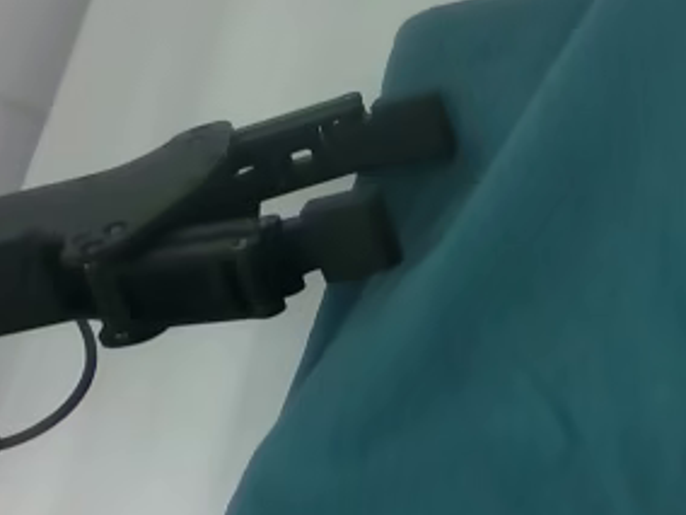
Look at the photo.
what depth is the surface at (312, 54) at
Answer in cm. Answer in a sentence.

The z-distance from the camera to the surface at (312, 54) is 56.0 centimetres.

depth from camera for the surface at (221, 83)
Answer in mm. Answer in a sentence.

In this image, the depth of the surface at (221, 83) is roughly 639 millimetres.

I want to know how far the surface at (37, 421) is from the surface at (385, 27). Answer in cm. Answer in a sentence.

As the crow flies, the surface at (37, 421) to the surface at (385, 27) is 29.2 centimetres.

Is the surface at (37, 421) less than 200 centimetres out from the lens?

Yep.

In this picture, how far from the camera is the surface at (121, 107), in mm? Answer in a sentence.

From the viewpoint of this photo, the surface at (121, 107) is 754 millimetres away.

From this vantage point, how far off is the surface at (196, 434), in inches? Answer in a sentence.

The surface at (196, 434) is at a depth of 20.9 inches.

